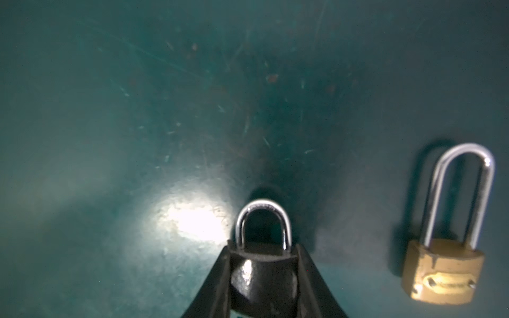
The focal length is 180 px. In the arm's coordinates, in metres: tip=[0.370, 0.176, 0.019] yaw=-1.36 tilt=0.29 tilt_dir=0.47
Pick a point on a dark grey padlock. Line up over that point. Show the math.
Dark grey padlock: at (264, 281)
Spot straight below the gripper: (261, 255)
Gap right in the image ≈ 0.003 m
Gap up in the image ≈ 0.003 m
Image right, in the arm's axes = (cos(yaw), sin(yaw)) = (cos(-1.36), sin(-1.36)) = (0.209, -0.978)
Image up, in the arm's axes = (-sin(yaw), cos(yaw)) = (0.978, 0.209)
Move = gap right · image right + gap up · image up = 0.003 · (0.209, -0.978) + 0.003 · (0.978, 0.209) = (0.004, -0.002) m
New position = tip + move = (0.370, 0.176) + (0.004, -0.002) = (0.374, 0.174) m
Distance to move = √(0.004² + (-0.002)²) = 0.004 m
Already lined up (within 0.02 m)? 0.004 < 0.02, so yes
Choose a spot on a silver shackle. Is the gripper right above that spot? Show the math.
Silver shackle: at (465, 148)
Spot straight below the gripper: (261, 255)
Gap right in the image ≈ 0.088 m
Gap up in the image ≈ 0.055 m
Image right, in the arm's axes = (cos(yaw), sin(yaw)) = (cos(-1.36), sin(-1.36)) = (0.209, -0.978)
Image up, in the arm's axes = (-sin(yaw), cos(yaw)) = (0.978, 0.209)
Move = gap right · image right + gap up · image up = 0.088 · (0.209, -0.978) + 0.055 · (0.978, 0.209) = (0.072, -0.075) m
New position = tip + move = (0.370, 0.176) + (0.072, -0.075) = (0.442, 0.101) m
Distance to move = √(0.072² + (-0.075)²) = 0.104 m
Lined up (within 0.02 m)? 0.104 ≥ 0.02, so no
